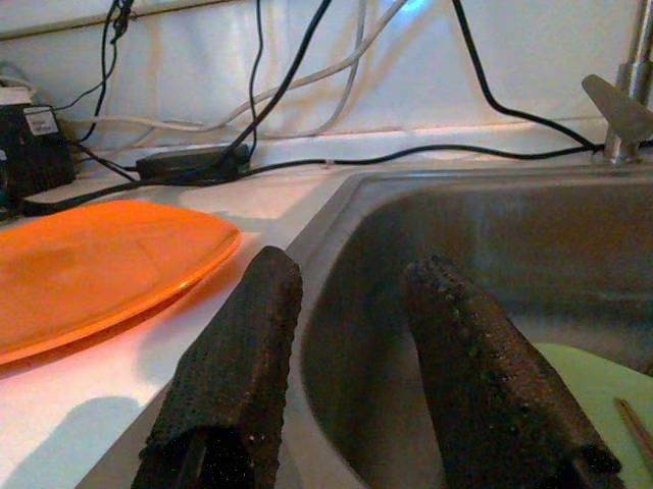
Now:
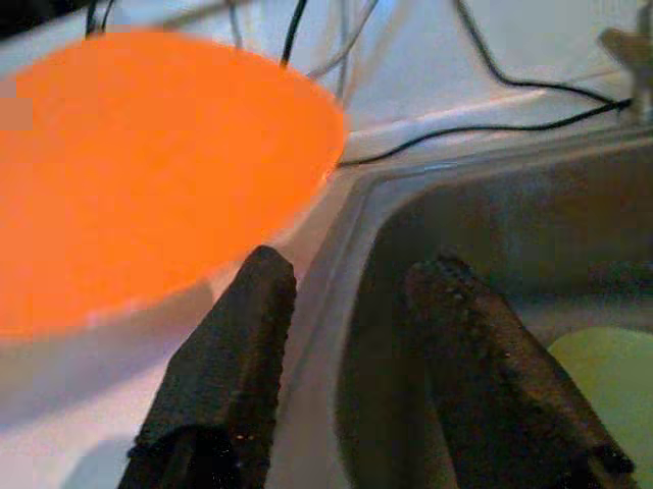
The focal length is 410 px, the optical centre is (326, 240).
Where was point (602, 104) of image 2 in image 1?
[581, 144]
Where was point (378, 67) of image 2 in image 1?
[384, 77]
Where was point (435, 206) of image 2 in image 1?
[418, 209]
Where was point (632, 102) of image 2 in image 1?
[605, 146]
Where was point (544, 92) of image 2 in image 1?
[531, 125]
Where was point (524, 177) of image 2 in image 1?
[503, 196]
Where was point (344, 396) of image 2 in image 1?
[315, 343]
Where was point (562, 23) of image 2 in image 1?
[556, 66]
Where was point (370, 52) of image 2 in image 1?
[380, 61]
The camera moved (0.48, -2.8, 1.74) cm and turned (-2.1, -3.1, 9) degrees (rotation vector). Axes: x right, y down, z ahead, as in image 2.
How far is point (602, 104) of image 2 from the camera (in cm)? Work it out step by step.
Match in image 1: (581, 144)
Lens distortion: small
With the camera's turn undone = (581, 144) rotated by (2.1, 3.1, -9) degrees = (595, 82)
Parallax in y = 82 − 104 = -22 px
Pixels from centre = 82 − 240 = -158 px
Depth = (focal length × move down − pixels from centre × move ahead) / parallax = (410 × (-2.8) − (-158) × 1.74) / (-22) = (-1148 − (-274.92)) / (-22) = -873.08 / (-22) = 39.7 cm
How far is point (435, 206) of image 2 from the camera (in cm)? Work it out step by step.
Match in image 1: (418, 209)
Lens distortion: small
With the camera's turn undone = (418, 209) rotated by (2.1, 3.1, -9) degrees = (435, 177)
Parallax in y = 177 − 206 = -29 px
Pixels from centre = 177 − 240 = -63 px
Depth = (focal length × move down − pixels from centre × move ahead) / parallax = (410 × (-2.8) − (-63) × 1.74) / (-29) = (-1148 − (-109.62)) / (-29) = -1038.38 / (-29) = 35.8 cm
